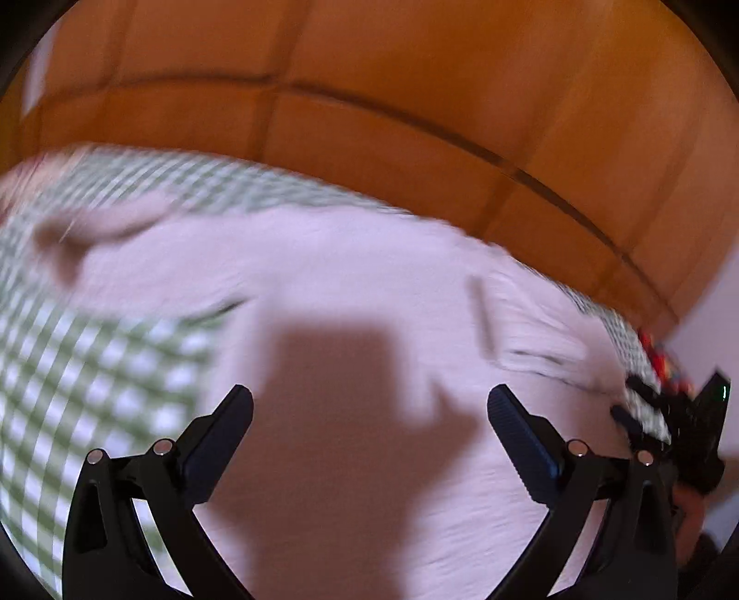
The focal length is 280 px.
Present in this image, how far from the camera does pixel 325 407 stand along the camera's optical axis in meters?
0.156

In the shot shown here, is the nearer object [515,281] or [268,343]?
[268,343]

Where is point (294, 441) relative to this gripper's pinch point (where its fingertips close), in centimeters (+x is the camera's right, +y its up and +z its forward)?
(-3.9, -3.5, 0.6)

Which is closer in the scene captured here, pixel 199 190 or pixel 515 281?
pixel 199 190

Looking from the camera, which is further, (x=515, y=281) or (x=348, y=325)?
(x=515, y=281)

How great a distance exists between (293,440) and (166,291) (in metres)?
0.138

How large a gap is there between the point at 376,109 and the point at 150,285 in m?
0.383

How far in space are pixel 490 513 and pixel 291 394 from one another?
5.80 inches

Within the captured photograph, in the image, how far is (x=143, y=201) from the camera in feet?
0.693

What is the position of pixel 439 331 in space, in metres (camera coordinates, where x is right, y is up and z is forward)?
(0.057, -0.017, 0.228)

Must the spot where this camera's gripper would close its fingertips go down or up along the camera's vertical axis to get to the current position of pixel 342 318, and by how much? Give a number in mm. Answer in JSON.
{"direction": "up", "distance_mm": 29}

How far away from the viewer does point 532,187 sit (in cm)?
41.8

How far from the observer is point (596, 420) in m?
0.233

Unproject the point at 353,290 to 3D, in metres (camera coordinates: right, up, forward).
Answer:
(-0.012, 0.016, 0.230)

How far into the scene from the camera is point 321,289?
21.9cm

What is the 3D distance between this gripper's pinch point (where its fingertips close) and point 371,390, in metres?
0.046

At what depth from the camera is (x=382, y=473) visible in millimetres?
140

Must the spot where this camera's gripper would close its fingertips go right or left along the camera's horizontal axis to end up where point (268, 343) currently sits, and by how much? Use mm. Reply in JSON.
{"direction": "left", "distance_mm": 63}

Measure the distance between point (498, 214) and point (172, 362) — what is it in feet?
1.716

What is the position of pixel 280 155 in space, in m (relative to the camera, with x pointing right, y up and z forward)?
(-0.146, 0.256, 0.404)

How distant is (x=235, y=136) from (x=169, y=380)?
41.8 centimetres

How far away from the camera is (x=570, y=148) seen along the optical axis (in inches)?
13.81

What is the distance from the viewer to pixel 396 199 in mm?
457

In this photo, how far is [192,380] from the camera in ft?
0.477

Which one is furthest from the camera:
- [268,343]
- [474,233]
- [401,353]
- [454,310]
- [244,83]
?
[474,233]

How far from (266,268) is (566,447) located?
218 millimetres

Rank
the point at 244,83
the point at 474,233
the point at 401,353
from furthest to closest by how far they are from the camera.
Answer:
1. the point at 474,233
2. the point at 244,83
3. the point at 401,353
